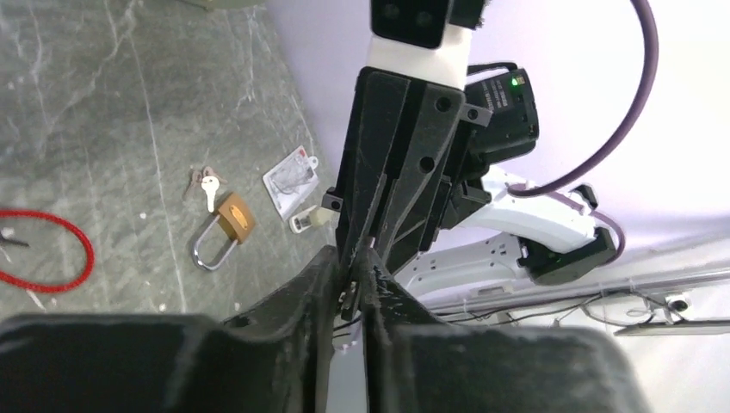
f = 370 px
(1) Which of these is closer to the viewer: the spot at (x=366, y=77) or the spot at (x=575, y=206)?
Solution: The spot at (x=366, y=77), by the look of it.
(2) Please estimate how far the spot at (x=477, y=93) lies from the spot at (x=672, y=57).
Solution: About 651 mm, straight-line.
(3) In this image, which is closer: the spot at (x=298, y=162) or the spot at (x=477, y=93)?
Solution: The spot at (x=477, y=93), I think.
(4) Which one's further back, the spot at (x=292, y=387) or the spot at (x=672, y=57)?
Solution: That would be the spot at (x=672, y=57).
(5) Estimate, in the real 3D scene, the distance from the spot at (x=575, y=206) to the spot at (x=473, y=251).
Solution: 159 mm
